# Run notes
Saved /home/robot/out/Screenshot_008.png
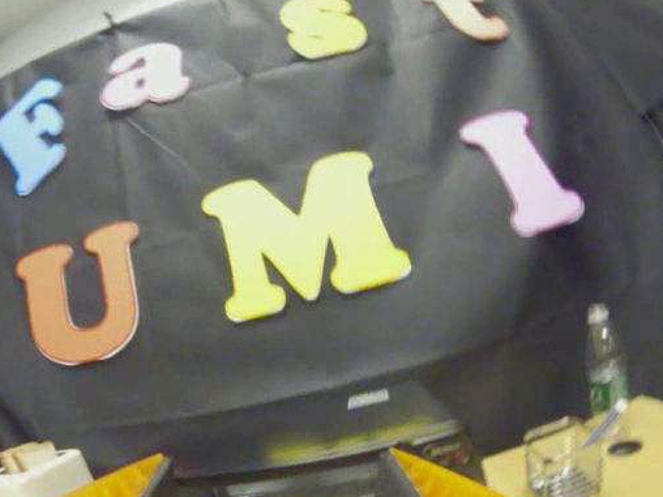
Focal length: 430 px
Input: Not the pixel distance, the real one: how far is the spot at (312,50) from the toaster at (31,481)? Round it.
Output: around 112 centimetres
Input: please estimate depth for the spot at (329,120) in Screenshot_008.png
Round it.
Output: around 86 centimetres
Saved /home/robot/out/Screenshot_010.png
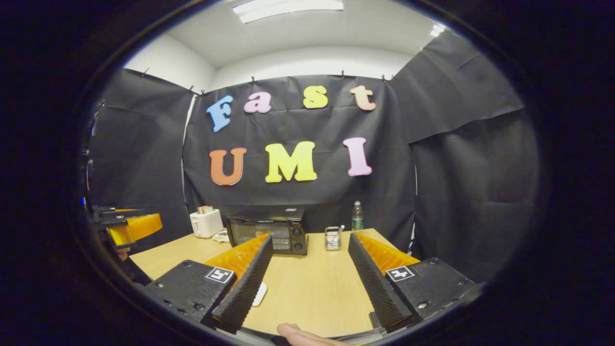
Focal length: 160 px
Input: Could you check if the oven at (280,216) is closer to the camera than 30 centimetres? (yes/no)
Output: no
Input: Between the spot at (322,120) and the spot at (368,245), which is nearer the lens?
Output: the spot at (368,245)
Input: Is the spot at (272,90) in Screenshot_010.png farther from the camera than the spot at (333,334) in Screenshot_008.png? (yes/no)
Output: yes
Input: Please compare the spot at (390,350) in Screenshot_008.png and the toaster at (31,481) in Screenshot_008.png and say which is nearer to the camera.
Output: the toaster at (31,481) in Screenshot_008.png
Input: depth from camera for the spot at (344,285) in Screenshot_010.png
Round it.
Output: around 36 centimetres
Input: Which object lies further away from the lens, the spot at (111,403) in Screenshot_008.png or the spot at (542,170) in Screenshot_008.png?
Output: the spot at (542,170) in Screenshot_008.png
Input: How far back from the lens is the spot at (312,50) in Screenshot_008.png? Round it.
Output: around 90 centimetres
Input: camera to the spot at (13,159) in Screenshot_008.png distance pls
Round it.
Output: around 81 centimetres
